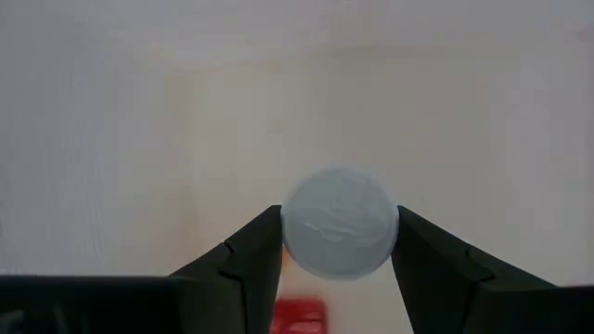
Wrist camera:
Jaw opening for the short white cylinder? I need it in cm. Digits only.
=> 3.6
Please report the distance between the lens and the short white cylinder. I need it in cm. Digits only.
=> 9.7
